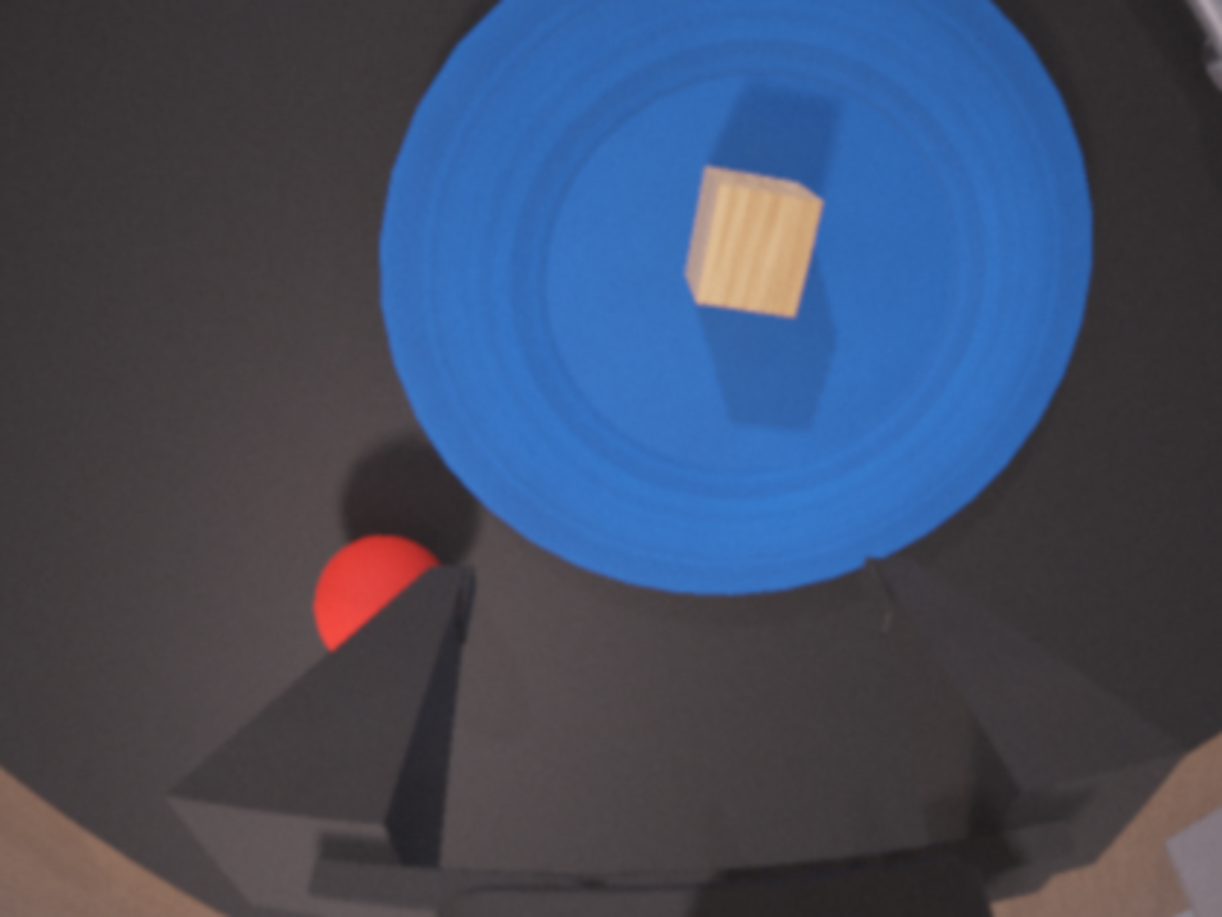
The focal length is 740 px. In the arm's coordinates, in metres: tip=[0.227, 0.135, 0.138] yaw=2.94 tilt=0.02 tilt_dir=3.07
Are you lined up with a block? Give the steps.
Block: pixel (753, 242)
Where the gripper would land: (632, 312)
Offset right in the image ≈ 0.033 m
Offset up in the image ≈ 0.032 m
Image right, in the arm's axes = (cos(yaw), sin(yaw)) = (cos(2.94), sin(2.94)) = (-0.980, 0.200)
Image up, in the arm's axes = (-sin(yaw), cos(yaw)) = (-0.200, -0.980)
Move = offset right * image right + offset up * image up = 0.033 * (-0.980, 0.200) + 0.032 * (-0.200, -0.980) = (-0.039, -0.025) m
Goal = tip + move = (0.227, 0.135) + (-0.039, -0.025) = (0.188, 0.110) m
Distance to move = sqrt((-0.039)^2 + (-0.025)^2) = 0.046 m
Lined up (within 0.02 m)? 0.046 >= 0.02, so no
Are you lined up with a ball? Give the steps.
Ball: pixel (364, 581)
Where the gripper would land: (632, 312)
Offset right in the image ≈ -0.100 m
Offset up in the image ≈ -0.086 m
Image right, in the arm's axes = (cos(yaw), sin(yaw)) = (cos(2.94), sin(2.94)) = (-0.980, 0.200)
Image up, in the arm's axes = (-sin(yaw), cos(yaw)) = (-0.200, -0.980)
Move = offset right * image right + offset up * image up = -0.100 * (-0.980, 0.200) + (-0.086) * (-0.200, -0.980) = (0.115, 0.064) m
Goal = tip + move = (0.227, 0.135) + (0.115, 0.064) = (0.342, 0.199) m
Distance to move = sqrt(0.115^2 + 0.064^2) = 0.132 m
Lined up (within 0.02 m)? 0.132 >= 0.02, so no
